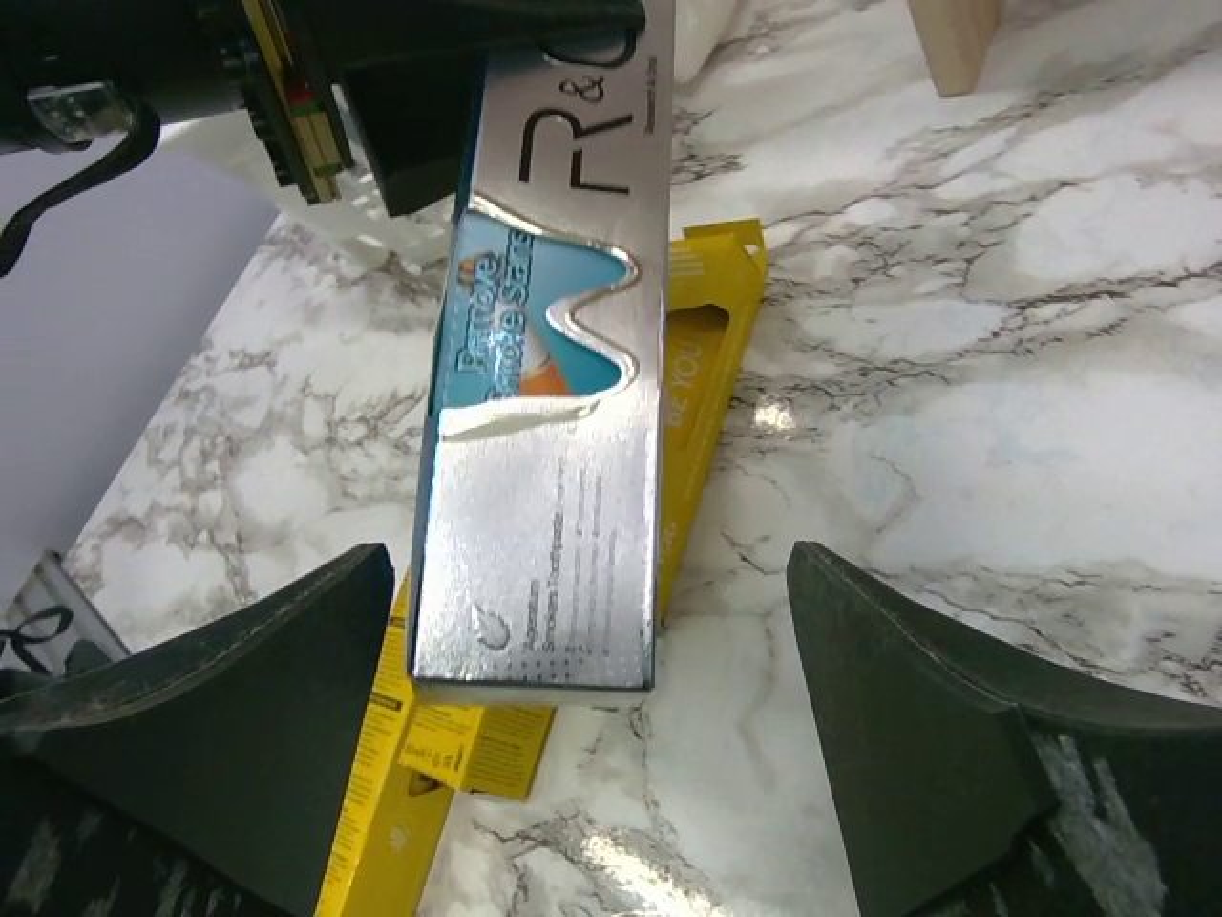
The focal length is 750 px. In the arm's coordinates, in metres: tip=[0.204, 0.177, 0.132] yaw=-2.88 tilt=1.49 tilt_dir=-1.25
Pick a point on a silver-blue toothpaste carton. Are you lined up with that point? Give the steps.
Silver-blue toothpaste carton: at (541, 463)
Where the gripper would land if lowered straight down: (585, 561)
Gap right in the picture ≈ -0.002 m
Gap up in the picture ≈ 0.017 m
Picture right, in the arm's axes = (cos(yaw), sin(yaw)) = (cos(-2.88), sin(-2.88)) = (-0.966, -0.259)
Picture up, in the arm's axes = (-sin(yaw), cos(yaw)) = (0.259, -0.966)
Move = gap right * picture right + gap up * picture up = -0.002 * (-0.966, -0.259) + 0.017 * (0.259, -0.966) = (0.006, -0.016) m
New position = tip + move = (0.204, 0.177) + (0.006, -0.016) = (0.210, 0.161) m
Length of the move = sqrt(0.006^2 + (-0.016)^2) = 0.017 m
Lined up (within 0.02 m)? 0.017 < 0.02, so yes
